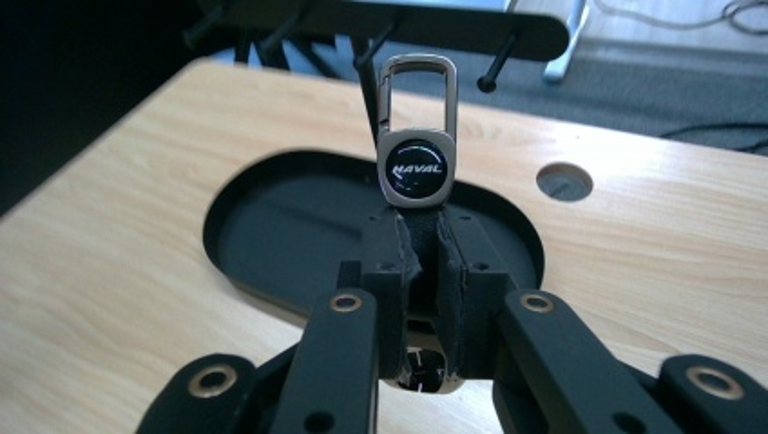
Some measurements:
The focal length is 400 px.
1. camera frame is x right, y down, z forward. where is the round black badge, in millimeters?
(9, -13, 107)
